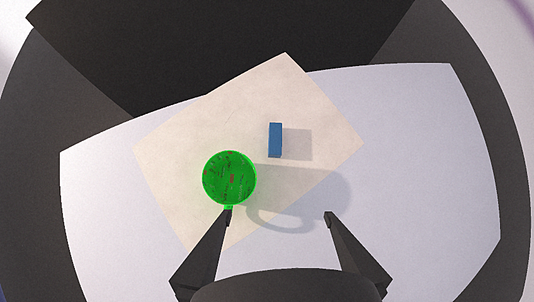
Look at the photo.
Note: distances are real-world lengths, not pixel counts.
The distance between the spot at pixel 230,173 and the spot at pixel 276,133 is 4.7 inches.
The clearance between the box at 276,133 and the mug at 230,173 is 1.6 inches.
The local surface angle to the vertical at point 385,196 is 90°.
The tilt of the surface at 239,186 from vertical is 90°.
